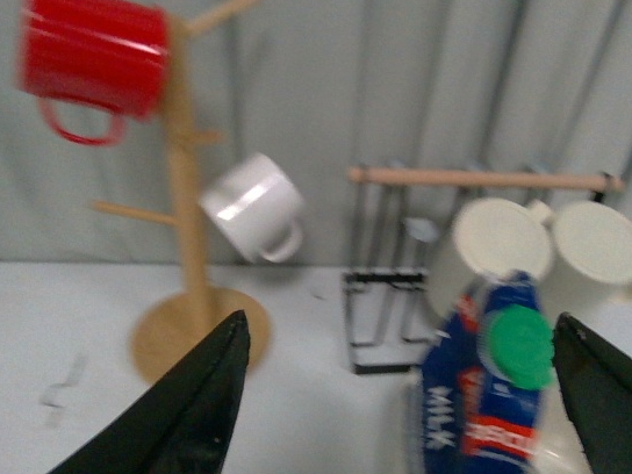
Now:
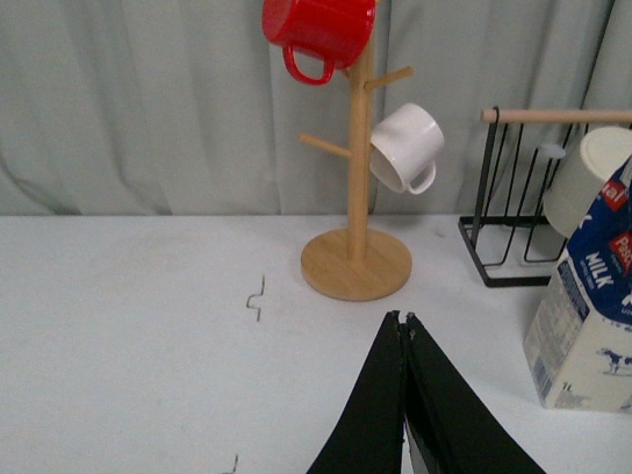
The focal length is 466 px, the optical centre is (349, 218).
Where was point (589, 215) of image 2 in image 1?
[445, 331]
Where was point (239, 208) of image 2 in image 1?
[81, 256]
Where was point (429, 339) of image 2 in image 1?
on the gripper
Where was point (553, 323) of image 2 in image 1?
[391, 467]
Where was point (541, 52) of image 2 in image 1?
[429, 97]
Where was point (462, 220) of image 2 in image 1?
[345, 278]
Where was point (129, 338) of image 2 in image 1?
out of view
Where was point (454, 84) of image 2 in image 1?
[325, 129]
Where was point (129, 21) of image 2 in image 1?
out of view
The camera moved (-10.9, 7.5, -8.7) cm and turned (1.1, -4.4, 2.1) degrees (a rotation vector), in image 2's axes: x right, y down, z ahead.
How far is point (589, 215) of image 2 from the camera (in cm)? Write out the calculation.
In image 1: (445, 331)
Lens distortion: small
With the camera's turn undone = (445, 331) rotated by (-1.1, 4.4, -2.1) degrees = (488, 338)
Disparity in y = 338 - 215 = 123 px
Pixels from centre = 338 - 218 = 120 px
Depth = (focal length × move down - pixels from centre × move ahead) / disparity = (466 × 7.5 - 120 × (-8.7)) / 123 = (3495 - (-1044)) / 123 = 4539 / 123 = 36.9 cm
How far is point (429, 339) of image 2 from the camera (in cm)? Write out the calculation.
In image 1: it moves with the camera, so can't triangulate
Estimated depth ≈ 8.9 cm
